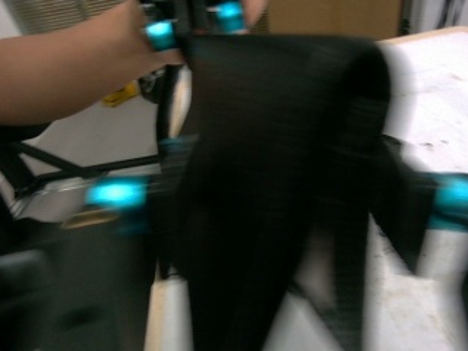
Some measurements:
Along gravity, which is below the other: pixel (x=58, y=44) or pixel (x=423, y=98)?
pixel (x=423, y=98)
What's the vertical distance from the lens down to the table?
around 0.189 meters
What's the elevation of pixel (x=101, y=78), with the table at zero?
around 0.101 meters
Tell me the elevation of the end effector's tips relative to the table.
around 0.114 meters
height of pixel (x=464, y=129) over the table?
around 0.000 meters
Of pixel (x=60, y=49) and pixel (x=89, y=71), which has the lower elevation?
pixel (x=89, y=71)
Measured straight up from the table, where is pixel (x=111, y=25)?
around 0.146 meters
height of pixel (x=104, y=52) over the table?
around 0.126 meters
